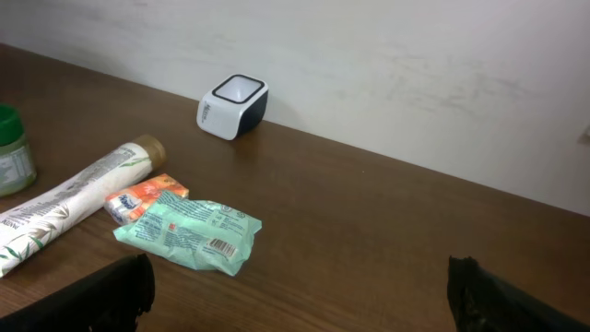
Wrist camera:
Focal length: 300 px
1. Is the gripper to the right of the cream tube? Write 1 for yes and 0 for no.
1
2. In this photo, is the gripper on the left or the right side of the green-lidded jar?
Right
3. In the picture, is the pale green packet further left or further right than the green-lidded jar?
Right
